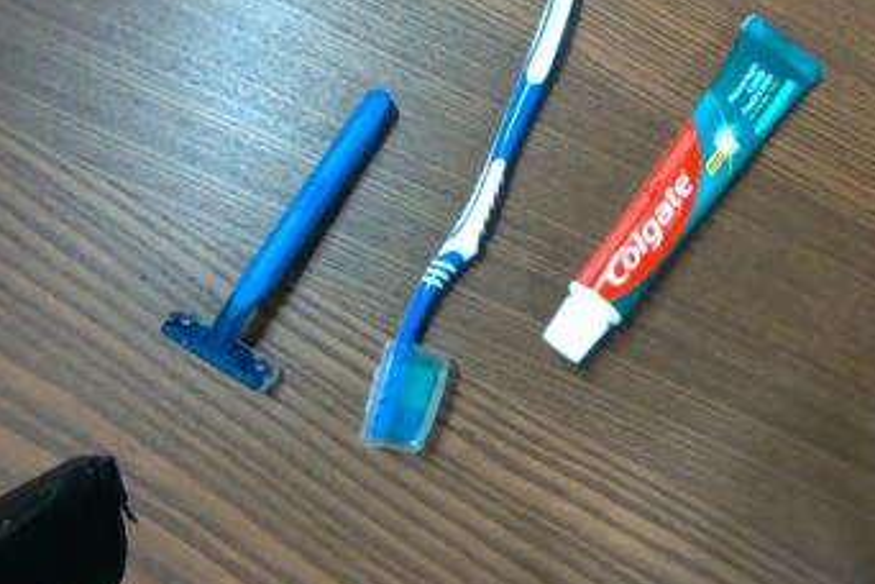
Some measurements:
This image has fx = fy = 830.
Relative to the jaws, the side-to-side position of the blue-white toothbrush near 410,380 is 1.6 inches left.
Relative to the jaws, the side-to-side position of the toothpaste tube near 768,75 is 3.5 inches right.
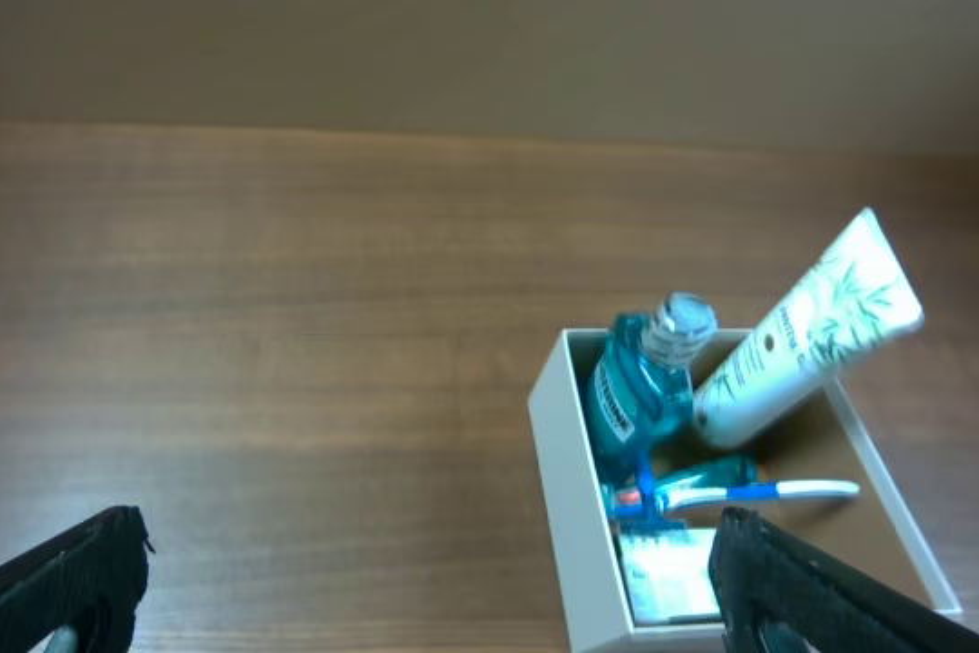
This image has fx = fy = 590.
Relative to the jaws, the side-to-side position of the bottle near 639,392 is 4.8 inches right.
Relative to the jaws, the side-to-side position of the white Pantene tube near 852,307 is 8.9 inches right.
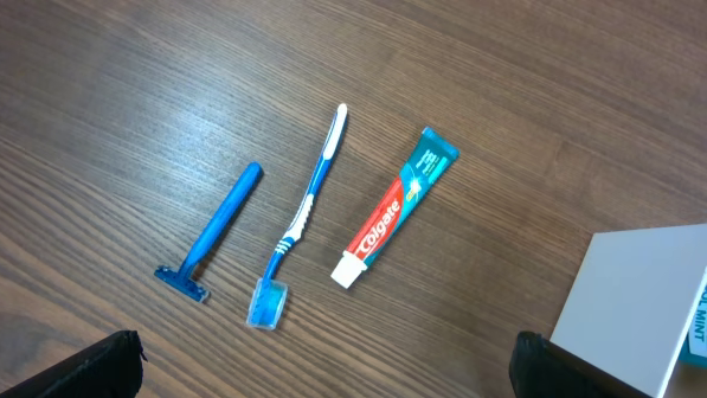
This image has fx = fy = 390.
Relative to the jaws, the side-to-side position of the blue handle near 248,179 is 2.4 inches left.
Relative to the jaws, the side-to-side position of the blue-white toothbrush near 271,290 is 1.7 inches left.
